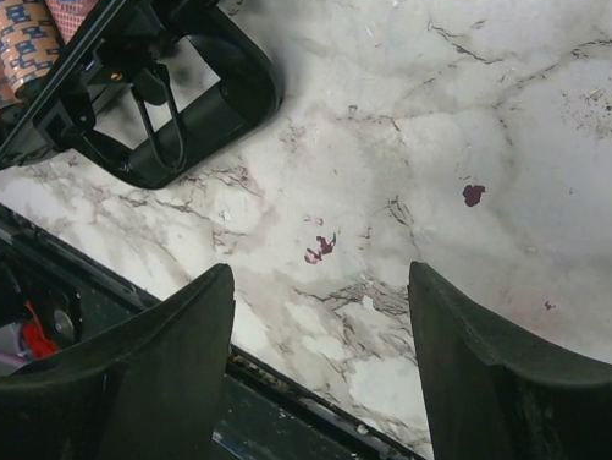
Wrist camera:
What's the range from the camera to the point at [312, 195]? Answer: 226 mm
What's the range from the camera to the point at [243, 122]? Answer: 215 mm
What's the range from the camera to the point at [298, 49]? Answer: 204 mm
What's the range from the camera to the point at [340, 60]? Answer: 193 mm
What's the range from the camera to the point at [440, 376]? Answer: 99 mm
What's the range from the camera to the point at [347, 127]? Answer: 202 mm
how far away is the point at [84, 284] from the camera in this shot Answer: 408 mm
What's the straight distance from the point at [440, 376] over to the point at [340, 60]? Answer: 138 mm
